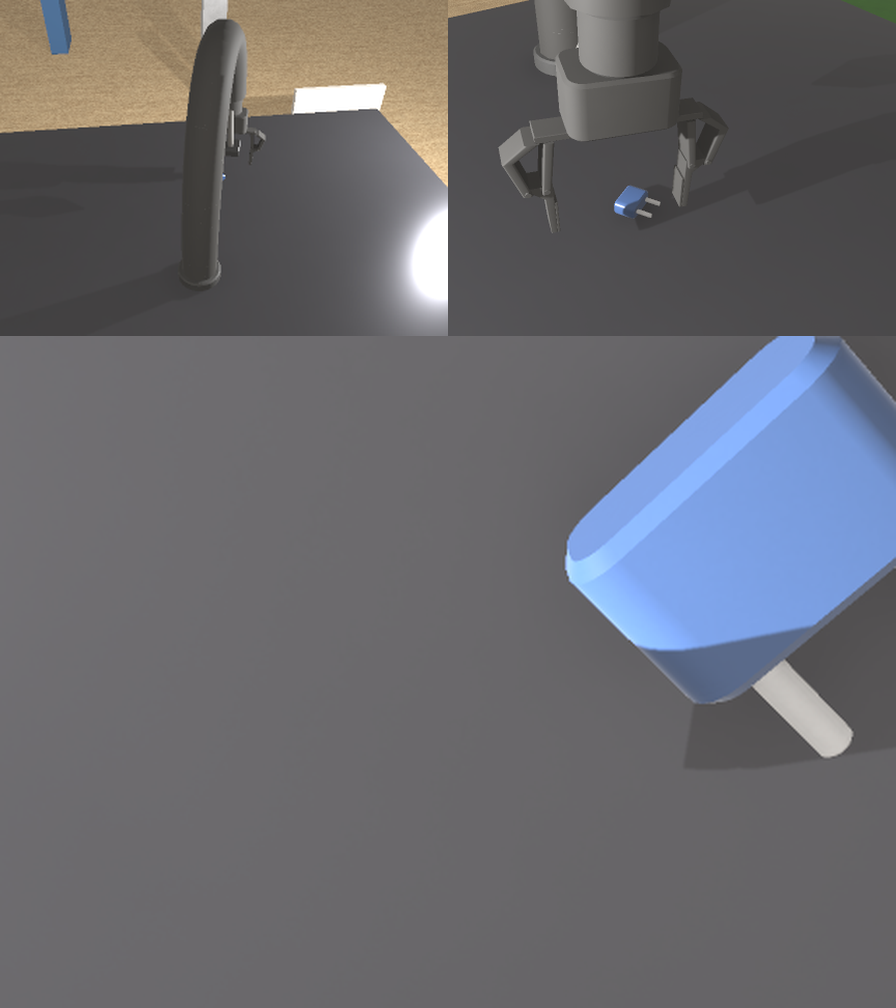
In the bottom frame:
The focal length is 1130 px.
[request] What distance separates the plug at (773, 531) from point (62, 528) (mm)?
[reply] Around 76 millimetres.
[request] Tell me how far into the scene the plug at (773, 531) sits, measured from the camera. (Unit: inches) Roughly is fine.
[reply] Depth: 4 inches.
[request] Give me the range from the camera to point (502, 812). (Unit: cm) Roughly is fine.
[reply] I'd say 14 centimetres.
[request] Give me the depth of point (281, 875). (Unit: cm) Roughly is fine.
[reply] About 14 centimetres.
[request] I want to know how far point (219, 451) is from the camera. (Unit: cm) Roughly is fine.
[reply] Point (219, 451) sits about 12 centimetres away.
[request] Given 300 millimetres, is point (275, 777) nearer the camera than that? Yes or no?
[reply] yes
